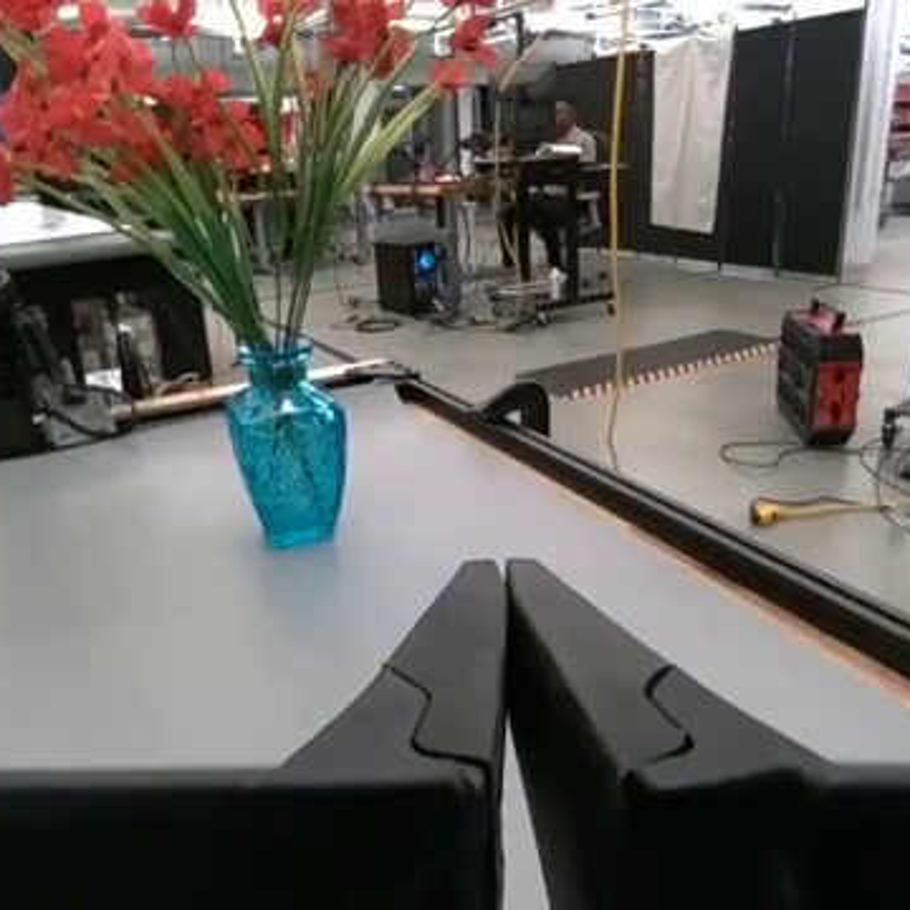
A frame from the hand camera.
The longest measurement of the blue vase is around 13.1 cm.
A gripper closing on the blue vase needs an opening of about 7.2 cm.
